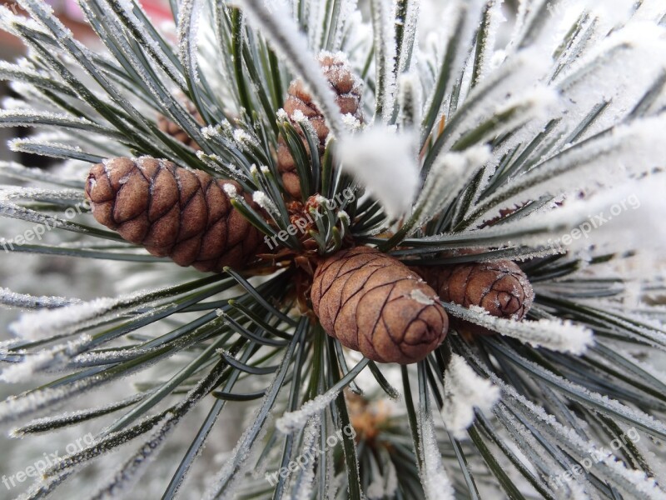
| the brown pine cone at (172, 212) width (real) | 2.0 cm |
| real length of the brown pine cone at (172, 212) | 4.2 cm |
